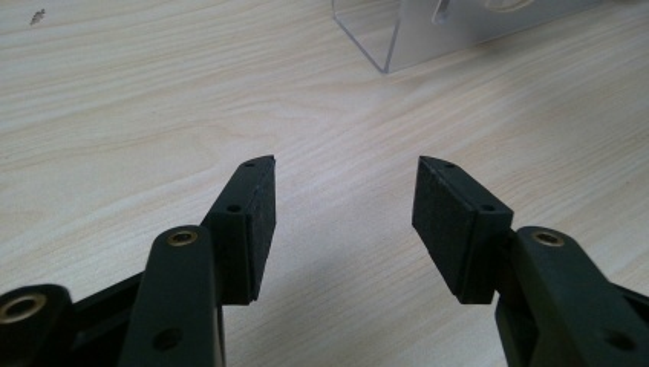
* **nearer the camera, the spot at pixel (524,305) or the spot at pixel (398,94):** The spot at pixel (524,305)
* **the spot at pixel (187,272) camera depth:** 6 cm
* **the spot at pixel (118,123) depth estimate:** 16 cm
* **depth reading for the spot at pixel (245,116):** 17 cm
* **est. distance the spot at pixel (130,191) to the spot at pixel (245,116):** 6 cm
* **lens-to-spot at pixel (388,245) distance:** 14 cm
